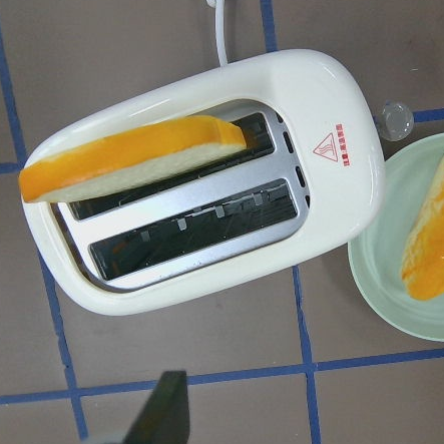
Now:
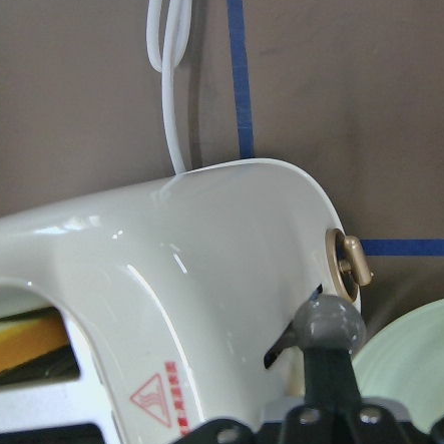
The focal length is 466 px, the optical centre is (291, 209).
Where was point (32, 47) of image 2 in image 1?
out of view
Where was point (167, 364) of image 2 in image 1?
[337, 126]
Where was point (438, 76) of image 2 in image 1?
[397, 9]
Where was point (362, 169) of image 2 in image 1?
[353, 71]
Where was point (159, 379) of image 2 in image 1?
[332, 135]
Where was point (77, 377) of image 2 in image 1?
[272, 151]
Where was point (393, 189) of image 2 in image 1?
[373, 83]
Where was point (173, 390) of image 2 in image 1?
[340, 139]
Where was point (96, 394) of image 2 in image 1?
[285, 159]
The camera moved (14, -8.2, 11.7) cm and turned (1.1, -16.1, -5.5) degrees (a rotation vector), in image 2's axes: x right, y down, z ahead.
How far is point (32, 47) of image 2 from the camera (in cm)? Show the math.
Same point in image 1: out of view, so can't triangulate
Depth ≈ 32.4 cm
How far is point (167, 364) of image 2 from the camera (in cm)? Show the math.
Same point in image 1: (337, 126)
Lens distortion: small
With the camera's turn undone = (337, 126) rotated by (-1.1, 16.1, 5.5) degrees = (484, 141)
Shift in x = 484 - 167 = 317 px
Pixels from centre = 484 - 291 = 193 px
Depth = (focal length * move right - pixels from centre * move ahead) / shift = (466 * 14 - 193 * 11.7) / 317 = (6524 - 2258.1) / 317 = 4265.9 / 317 = 13.5 cm
